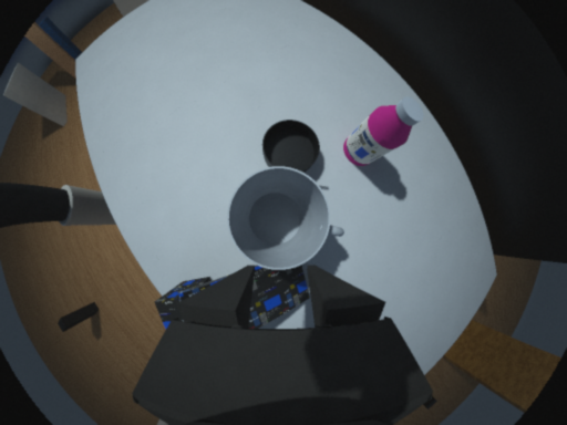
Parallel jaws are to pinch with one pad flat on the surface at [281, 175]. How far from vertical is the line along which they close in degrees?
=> About 87°.
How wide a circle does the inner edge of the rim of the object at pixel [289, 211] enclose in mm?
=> About 89 mm.
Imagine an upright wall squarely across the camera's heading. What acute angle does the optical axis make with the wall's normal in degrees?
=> About 85°.
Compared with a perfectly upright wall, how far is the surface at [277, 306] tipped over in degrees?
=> About 56°.
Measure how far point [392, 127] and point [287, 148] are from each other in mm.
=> About 156 mm.
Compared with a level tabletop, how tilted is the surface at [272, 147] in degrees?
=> About 0°.
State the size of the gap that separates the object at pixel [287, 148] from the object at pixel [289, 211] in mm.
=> About 21 mm.
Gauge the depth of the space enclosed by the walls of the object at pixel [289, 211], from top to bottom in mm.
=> About 110 mm.
